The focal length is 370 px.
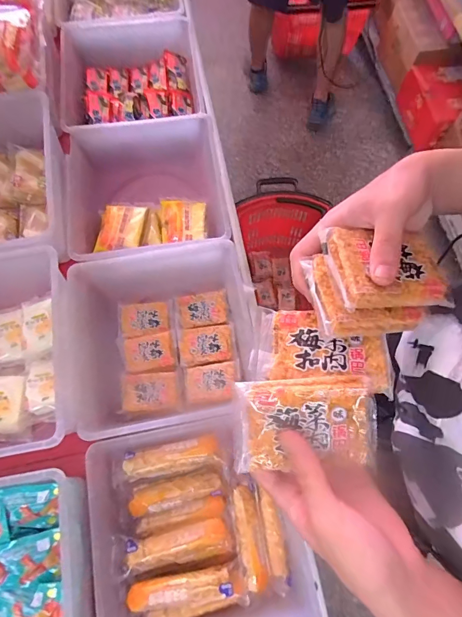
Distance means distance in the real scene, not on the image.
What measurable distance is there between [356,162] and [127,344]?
5.161ft

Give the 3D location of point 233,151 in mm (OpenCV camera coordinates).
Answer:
(11, -745, 1776)

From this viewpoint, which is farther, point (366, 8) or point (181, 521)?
point (366, 8)

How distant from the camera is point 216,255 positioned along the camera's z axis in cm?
69.8

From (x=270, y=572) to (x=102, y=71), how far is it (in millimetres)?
1102

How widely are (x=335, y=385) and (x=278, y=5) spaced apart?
187.6 centimetres

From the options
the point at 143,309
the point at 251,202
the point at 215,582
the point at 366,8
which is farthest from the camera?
the point at 366,8

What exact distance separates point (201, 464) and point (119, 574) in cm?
20.0

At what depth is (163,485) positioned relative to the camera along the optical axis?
62.3 cm

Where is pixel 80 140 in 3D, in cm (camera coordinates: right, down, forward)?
(-31.0, -34.6, 77.2)

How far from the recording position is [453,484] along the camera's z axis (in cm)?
28.9

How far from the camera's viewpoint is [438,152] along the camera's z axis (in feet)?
1.04

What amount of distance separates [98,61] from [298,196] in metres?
0.72

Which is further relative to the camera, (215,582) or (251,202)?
(251,202)

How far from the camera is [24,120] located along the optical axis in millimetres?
707

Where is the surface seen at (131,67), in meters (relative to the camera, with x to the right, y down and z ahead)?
(-0.253, -0.614, 0.955)

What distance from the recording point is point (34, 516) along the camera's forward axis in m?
0.52

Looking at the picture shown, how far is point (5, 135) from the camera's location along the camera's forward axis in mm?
721

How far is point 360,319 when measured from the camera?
28.9cm

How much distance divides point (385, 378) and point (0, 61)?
0.78 m

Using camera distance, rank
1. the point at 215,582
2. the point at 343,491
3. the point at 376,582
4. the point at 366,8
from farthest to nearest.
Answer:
1. the point at 366,8
2. the point at 215,582
3. the point at 343,491
4. the point at 376,582

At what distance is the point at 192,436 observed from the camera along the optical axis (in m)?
0.62

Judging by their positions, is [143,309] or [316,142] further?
[316,142]
